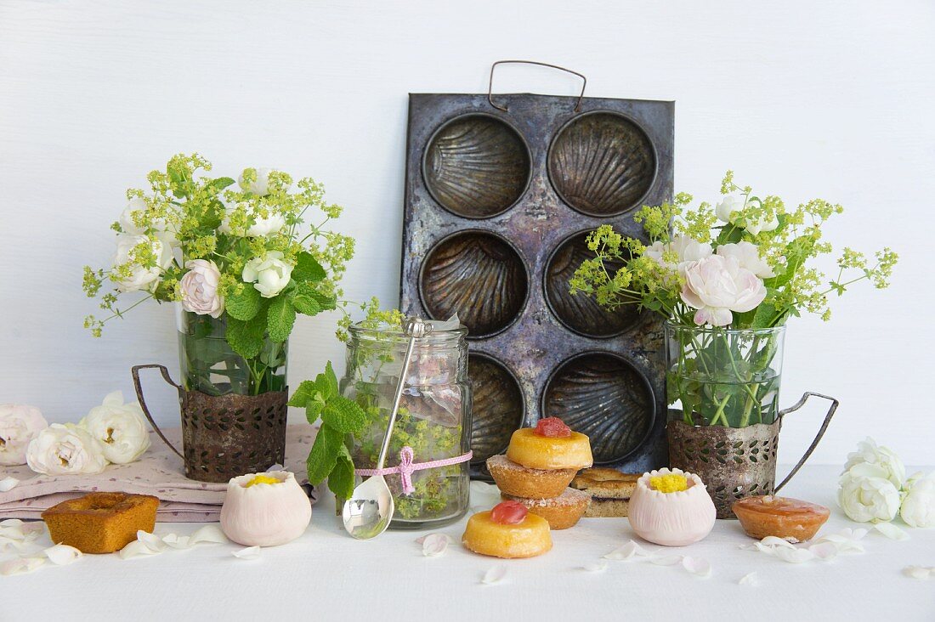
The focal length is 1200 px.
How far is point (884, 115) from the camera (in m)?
0.991
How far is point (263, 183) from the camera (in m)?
0.830
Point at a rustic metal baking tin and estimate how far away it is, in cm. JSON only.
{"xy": [530, 253], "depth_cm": 93.3}
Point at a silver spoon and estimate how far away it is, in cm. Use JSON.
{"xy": [375, 489], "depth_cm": 78.3}
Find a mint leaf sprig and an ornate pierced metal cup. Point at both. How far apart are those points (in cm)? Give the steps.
Mint leaf sprig: at (330, 431), depth ≈ 77.7 cm
Ornate pierced metal cup: at (736, 455), depth ≈ 82.6 cm
Difference across the image ≈ 27.4 cm
Depth difference = 82.6 − 77.7 = 4.9 cm
Total distance = √(difference across the image² + depth difference²) = √(27.4² + 4.9²) = 27.8 cm
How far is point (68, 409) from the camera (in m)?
0.985
